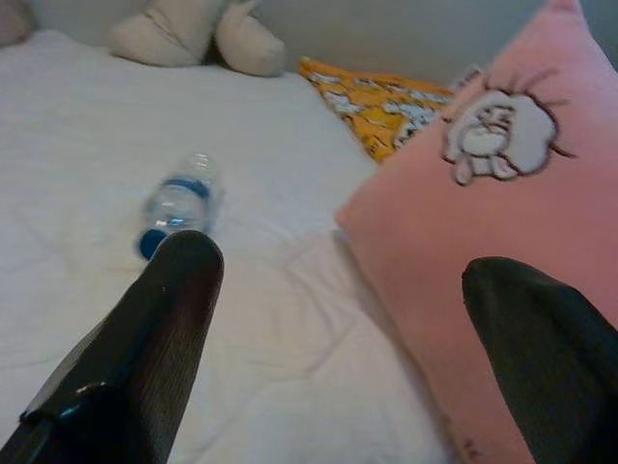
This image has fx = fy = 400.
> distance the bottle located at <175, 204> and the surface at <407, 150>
Roughly 22.6 cm.
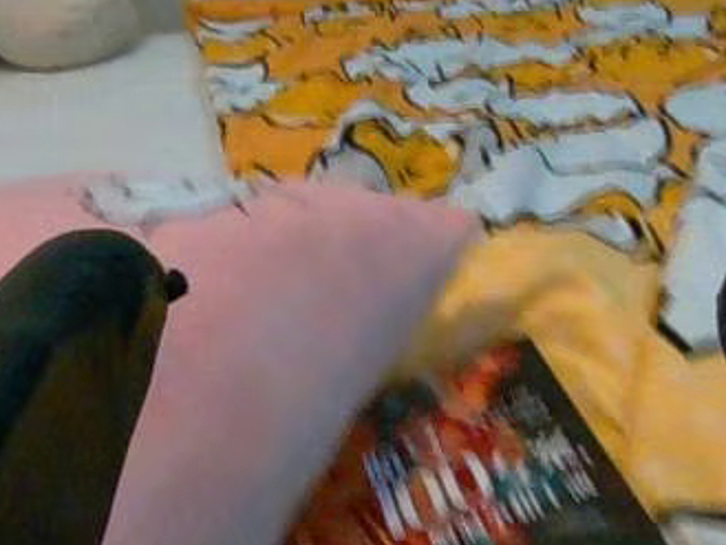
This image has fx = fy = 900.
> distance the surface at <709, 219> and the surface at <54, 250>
Roughly 39.6 cm.
